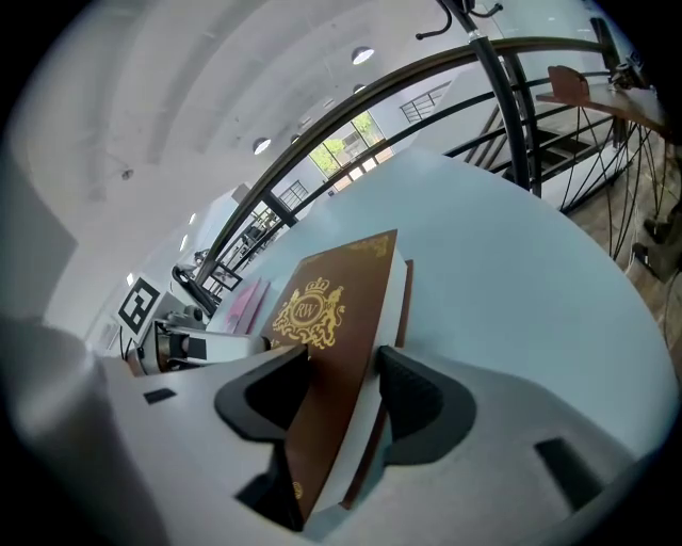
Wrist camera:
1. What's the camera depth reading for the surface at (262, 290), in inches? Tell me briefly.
That's 15.5 inches.
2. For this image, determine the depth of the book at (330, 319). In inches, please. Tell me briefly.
4.8 inches or so.
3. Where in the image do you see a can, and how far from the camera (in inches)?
The camera can't see the can from here.
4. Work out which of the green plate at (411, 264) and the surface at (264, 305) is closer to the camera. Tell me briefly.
This photo doesn't show any green plate.
